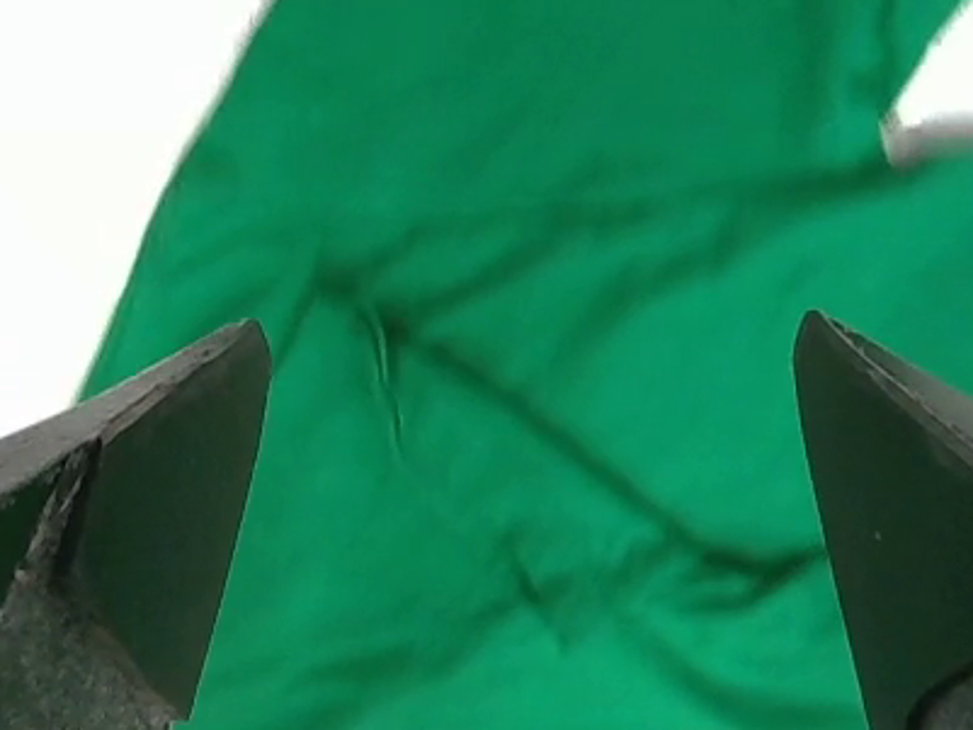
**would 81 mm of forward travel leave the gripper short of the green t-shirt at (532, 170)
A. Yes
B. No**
A

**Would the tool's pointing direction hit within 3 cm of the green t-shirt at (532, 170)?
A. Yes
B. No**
B

